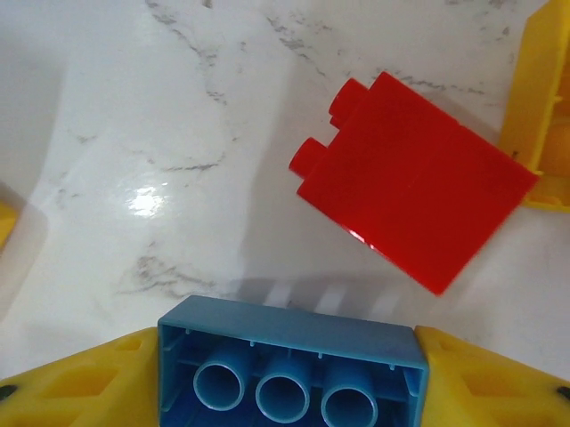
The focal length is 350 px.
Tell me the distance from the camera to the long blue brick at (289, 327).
About 91 mm.
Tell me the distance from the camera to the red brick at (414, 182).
About 73 mm.
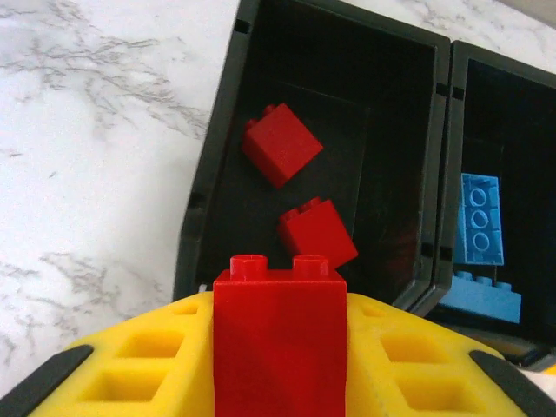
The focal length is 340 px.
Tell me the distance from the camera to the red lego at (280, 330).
About 78 mm.
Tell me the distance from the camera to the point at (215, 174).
About 151 mm.
